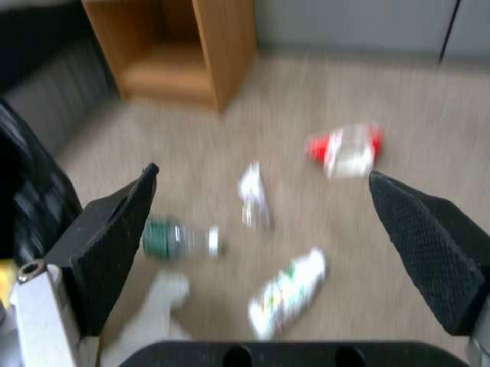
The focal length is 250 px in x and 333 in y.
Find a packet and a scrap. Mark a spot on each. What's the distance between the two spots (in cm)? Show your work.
Packet: at (289, 293), depth ≈ 38.8 cm
Scrap: at (254, 195), depth ≈ 53.0 cm
Difference in the image plane ≈ 12.0 cm
Depth difference = 53.0 - 38.8 = 14.2 cm
Total distance = sqrt(difference in the image plane^2 + depth difference^2) = sqrt(12.0^2 + 14.2^2) = 18.6 cm
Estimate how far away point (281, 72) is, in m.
0.83
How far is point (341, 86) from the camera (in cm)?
72.9
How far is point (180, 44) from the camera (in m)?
0.92
